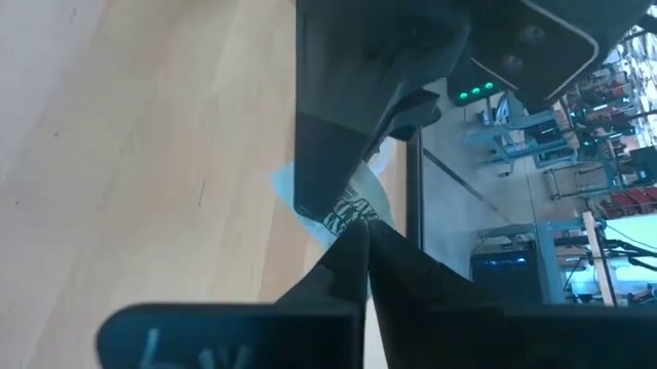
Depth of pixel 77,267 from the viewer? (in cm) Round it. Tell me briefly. It's roughly 20 cm from the lens.
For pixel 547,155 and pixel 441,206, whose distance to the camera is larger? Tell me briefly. Pixel 547,155 is farther.
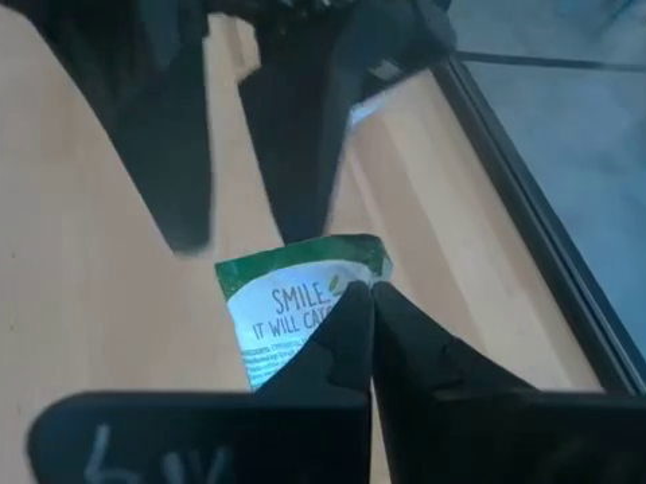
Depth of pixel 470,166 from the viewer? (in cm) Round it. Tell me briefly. It's roughly 46 cm from the lens.
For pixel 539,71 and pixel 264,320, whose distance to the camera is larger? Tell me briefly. Pixel 539,71 is farther.
